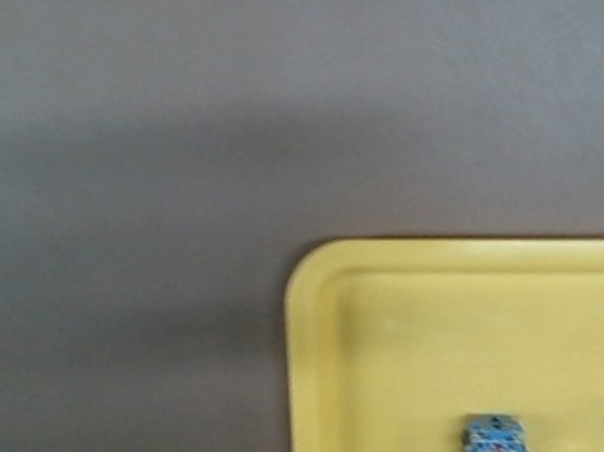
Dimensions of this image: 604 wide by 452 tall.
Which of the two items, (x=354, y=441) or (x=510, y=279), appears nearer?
(x=510, y=279)

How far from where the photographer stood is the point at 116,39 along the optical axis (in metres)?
0.424

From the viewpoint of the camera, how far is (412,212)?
41.4 cm

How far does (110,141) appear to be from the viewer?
0.433 m

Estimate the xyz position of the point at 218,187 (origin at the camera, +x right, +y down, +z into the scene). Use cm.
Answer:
(-4.5, -2.0, 42.8)

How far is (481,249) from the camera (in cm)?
39.1

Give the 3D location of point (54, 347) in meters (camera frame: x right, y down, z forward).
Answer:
(-0.143, 0.072, 0.458)

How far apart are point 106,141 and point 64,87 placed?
0.035 meters

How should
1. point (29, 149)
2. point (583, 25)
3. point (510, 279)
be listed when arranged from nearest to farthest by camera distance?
1. point (583, 25)
2. point (510, 279)
3. point (29, 149)

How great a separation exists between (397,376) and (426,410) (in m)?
0.028

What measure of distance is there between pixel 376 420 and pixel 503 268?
0.119 m

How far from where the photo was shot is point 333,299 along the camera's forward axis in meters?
0.424

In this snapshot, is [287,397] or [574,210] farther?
[287,397]

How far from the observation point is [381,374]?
0.433m

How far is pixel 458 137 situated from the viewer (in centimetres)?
40.4

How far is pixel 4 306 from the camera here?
45.8cm

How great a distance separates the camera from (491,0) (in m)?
0.391

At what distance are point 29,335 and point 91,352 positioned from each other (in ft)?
0.120

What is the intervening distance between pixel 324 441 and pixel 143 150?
19.1 cm

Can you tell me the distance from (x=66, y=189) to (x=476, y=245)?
0.229 metres

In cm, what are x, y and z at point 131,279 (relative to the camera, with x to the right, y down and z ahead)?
(-9.5, 3.2, 44.4)

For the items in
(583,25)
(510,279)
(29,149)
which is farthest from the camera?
(29,149)

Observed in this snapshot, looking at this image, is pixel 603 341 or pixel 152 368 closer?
pixel 603 341
